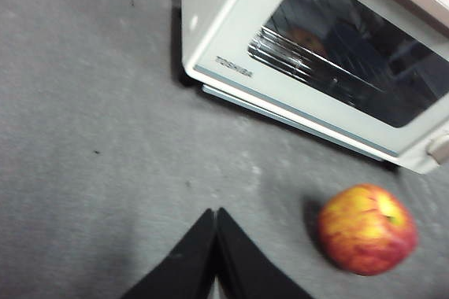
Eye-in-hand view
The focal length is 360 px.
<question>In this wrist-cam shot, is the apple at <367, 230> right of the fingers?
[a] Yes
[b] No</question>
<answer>[a]</answer>
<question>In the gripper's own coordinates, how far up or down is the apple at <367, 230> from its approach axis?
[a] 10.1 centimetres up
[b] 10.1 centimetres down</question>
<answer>[b]</answer>
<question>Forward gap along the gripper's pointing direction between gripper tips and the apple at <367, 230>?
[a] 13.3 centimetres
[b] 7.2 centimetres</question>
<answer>[a]</answer>
